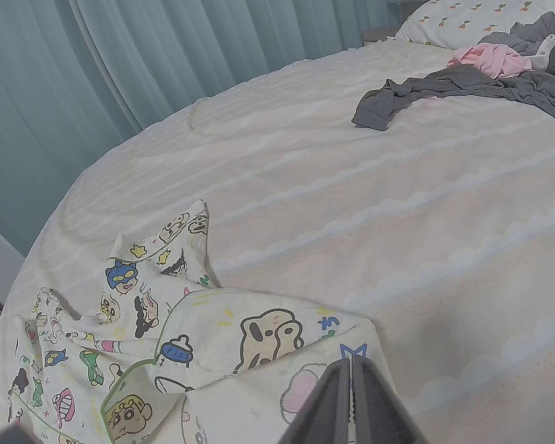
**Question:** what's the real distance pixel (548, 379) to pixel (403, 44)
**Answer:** Roughly 101.3 cm

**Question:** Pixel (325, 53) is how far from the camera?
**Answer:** Roughly 116.1 cm

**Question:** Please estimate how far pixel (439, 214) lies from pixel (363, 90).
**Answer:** Roughly 37.2 cm

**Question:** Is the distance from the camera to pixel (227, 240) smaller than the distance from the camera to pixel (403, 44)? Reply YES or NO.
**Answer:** YES

